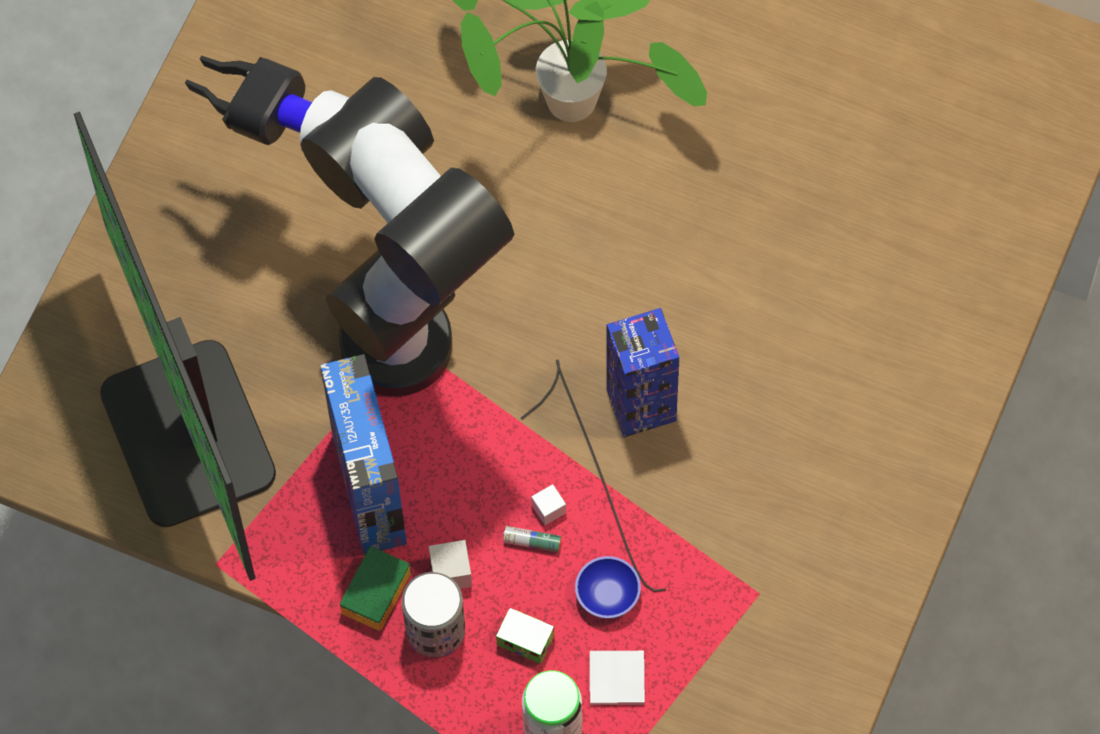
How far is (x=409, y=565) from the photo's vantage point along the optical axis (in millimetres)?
4691

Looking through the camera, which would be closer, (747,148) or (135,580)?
(747,148)

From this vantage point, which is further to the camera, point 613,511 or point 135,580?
point 135,580

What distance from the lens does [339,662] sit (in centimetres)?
554.0

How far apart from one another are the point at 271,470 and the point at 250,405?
0.098 m

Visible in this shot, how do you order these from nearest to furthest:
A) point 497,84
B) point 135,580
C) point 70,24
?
point 497,84 → point 135,580 → point 70,24

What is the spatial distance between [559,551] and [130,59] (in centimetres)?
155.0

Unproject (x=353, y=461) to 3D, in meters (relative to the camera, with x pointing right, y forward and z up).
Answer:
(-0.234, 4.538, -0.112)

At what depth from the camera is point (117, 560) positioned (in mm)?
5607

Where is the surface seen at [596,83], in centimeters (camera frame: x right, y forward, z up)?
(6.0, 489.6, 36.5)

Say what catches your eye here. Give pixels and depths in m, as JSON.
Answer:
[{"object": "box", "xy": [363, 453], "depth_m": 4.542}, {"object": "jar", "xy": [552, 705], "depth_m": 4.517}]

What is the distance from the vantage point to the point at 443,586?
15.081 ft

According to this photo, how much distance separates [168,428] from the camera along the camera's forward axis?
4.792 meters

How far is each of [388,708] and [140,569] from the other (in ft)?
1.405

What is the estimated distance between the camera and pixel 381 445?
454.5cm

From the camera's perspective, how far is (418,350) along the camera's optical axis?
4.786m

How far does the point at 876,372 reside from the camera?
482.1cm

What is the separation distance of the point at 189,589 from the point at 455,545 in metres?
0.997
